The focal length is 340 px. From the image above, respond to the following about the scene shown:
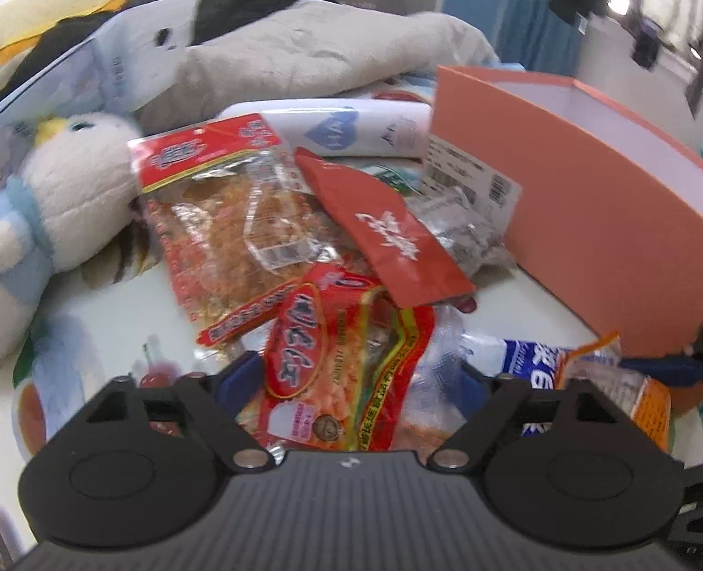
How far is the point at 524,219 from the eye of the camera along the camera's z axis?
216 millimetres

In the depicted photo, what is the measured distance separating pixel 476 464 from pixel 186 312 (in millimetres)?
170

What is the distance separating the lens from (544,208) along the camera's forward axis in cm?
19.9

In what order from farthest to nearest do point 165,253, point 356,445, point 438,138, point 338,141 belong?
point 338,141
point 438,138
point 165,253
point 356,445

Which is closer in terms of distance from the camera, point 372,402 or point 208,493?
point 208,493

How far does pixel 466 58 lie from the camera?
0.636m

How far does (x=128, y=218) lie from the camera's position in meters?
0.203

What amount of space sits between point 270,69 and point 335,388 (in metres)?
0.395

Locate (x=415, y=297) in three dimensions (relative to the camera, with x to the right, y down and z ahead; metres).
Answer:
(0.028, 0.005, 0.146)

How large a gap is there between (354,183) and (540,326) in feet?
0.512

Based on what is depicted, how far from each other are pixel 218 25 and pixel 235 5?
8.5 cm

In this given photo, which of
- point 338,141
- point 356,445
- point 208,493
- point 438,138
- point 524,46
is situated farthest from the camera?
point 524,46

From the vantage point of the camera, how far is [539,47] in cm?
159.5

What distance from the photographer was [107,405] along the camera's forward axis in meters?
0.073

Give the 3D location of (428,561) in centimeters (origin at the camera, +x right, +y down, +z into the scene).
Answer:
(1.1, 4.0, 3.6)

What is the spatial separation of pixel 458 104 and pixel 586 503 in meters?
0.249

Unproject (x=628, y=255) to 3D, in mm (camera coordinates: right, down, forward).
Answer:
(171, -18, 156)

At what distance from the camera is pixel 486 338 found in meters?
0.163

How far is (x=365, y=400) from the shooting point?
0.138m

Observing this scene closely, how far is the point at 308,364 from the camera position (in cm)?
14.6

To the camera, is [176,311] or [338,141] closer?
[176,311]

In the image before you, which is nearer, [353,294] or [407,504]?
[407,504]

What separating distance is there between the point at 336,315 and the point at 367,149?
211 millimetres
